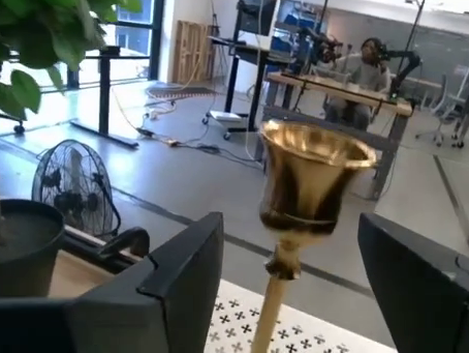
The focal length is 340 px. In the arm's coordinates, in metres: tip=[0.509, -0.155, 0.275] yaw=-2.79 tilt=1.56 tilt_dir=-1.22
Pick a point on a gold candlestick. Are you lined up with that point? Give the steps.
Gold candlestick: at (319, 168)
Where the gripper would land, going straight down: (298, 224)
Gap right in the picture ≈ 0.001 m
Gap up in the picture ≈ -0.013 m (measured in the arm's xy plane; from this camera angle, the point appears above the landing spot)
Picture right, in the arm's axes = (cos(yaw), sin(yaw)) = (cos(-2.79), sin(-2.79)) = (-0.939, -0.344)
Picture up, in the arm's axes = (-sin(yaw), cos(yaw)) = (0.344, -0.939)
Move = gap right × picture right + gap up × picture up = 0.001 × (-0.939, -0.344) + (-0.013) × (0.344, -0.939) = (-0.005, 0.012) m
Goal = tip + move = (0.509, -0.155) + (-0.005, 0.012) = (0.504, -0.143) m
Distance to move = √((-0.005)² + 0.012²) = 0.013 m
Lined up (within 0.02 m)? 0.013 < 0.02, so yes
